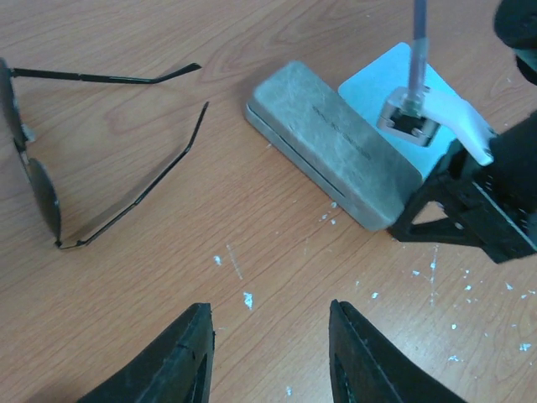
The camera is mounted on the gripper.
Measure the sideways offset of the light-blue cloth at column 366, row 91 from the jaws. Measure in mm. Just the number. Count left as positive.
Answer:
-103
Determine the axial distance between the fingertips and the light-blue cloth. Measure in mm. Just the number.
Answer:
298
In the gripper frame, how far must I translate up or down so I'm aligned with the light-blue cloth, in mm? Just the number. Positive means down.
Answer:
-32
